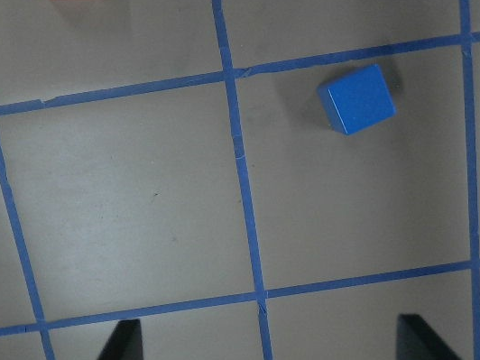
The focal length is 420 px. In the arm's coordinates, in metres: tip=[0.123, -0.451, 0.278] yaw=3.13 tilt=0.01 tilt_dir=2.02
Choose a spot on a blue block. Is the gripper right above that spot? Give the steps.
Blue block: pixel (356, 102)
Where the gripper would land: (246, 197)
Gap right in the image ≈ 0.099 m
Gap up in the image ≈ 0.094 m
Image right, in the arm's axes = (cos(yaw), sin(yaw)) = (cos(3.13), sin(3.13)) = (-1.000, 0.012)
Image up, in the arm's axes = (-sin(yaw), cos(yaw)) = (-0.012, -1.000)
Move = gap right · image right + gap up · image up = 0.099 · (-1.000, 0.012) + 0.094 · (-0.012, -1.000) = (-0.100, -0.093) m
Target = tip + move = (0.123, -0.451) + (-0.100, -0.093) = (0.023, -0.544) m
Distance to move = √((-0.100)² + (-0.093)²) = 0.137 m
Lined up (within 0.02 m)? 0.137 ≥ 0.02, so no
